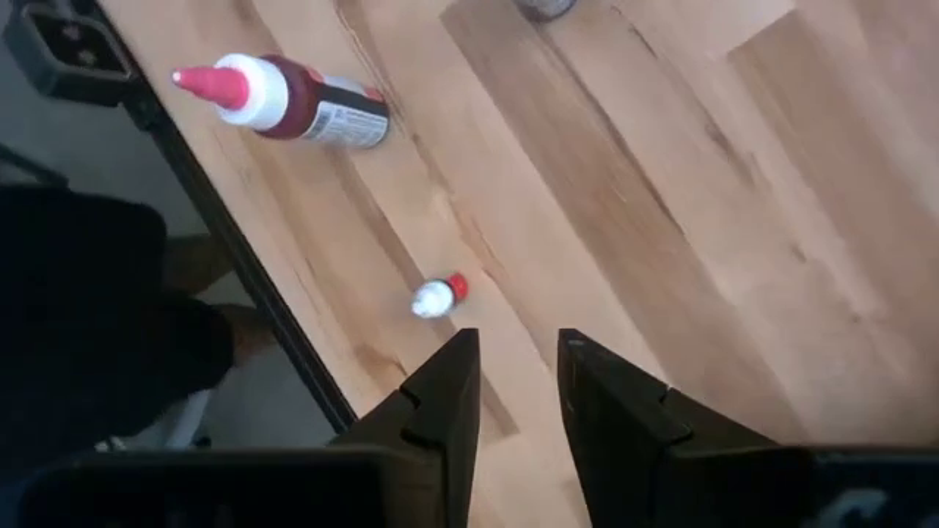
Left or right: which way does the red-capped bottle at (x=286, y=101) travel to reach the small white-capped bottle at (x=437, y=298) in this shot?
Right
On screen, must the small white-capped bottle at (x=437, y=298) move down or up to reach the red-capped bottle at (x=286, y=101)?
Up
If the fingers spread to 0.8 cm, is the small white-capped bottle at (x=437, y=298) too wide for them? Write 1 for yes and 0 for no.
1
